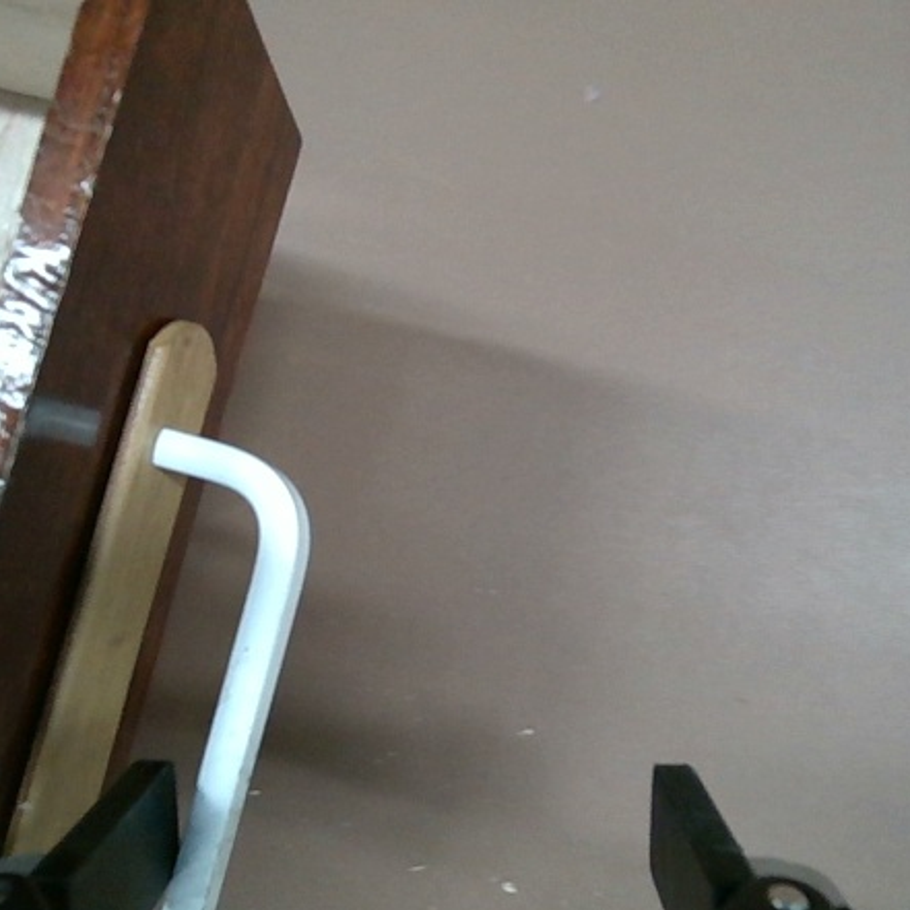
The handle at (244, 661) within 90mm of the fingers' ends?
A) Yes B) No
A) Yes
